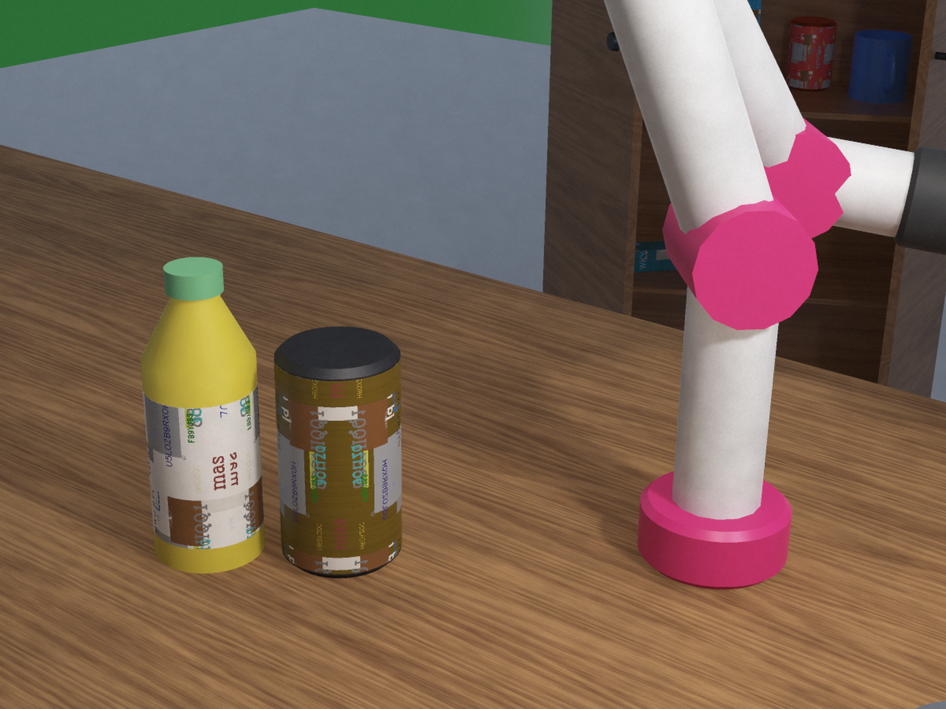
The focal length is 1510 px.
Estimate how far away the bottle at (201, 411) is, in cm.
81.5
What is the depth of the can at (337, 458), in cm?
80.6
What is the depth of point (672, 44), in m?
0.699
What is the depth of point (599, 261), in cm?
227.4
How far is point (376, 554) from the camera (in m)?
0.805
